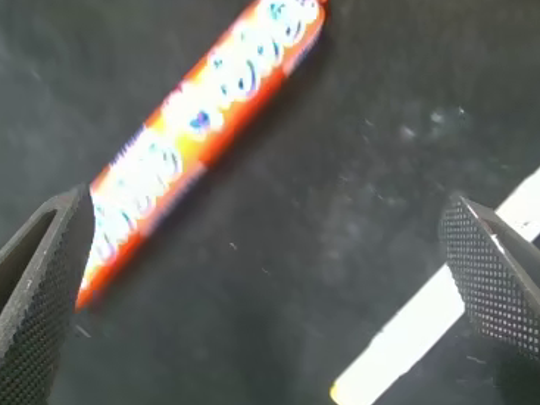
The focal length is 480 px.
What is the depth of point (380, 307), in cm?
20.9
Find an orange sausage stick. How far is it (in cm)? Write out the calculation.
Pixel: (239, 75)
Edges: (159, 109), (215, 158)
Size in pixels = sqrt((215 - 159)^2 + (158 - 109)^2) = 74 px
Actual size: about 2.9 cm
Distance = focal length * actual size / size in pixels = 480 * 2.9 / 74 = 18.8 cm
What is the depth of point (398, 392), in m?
0.212
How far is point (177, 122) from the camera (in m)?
0.189
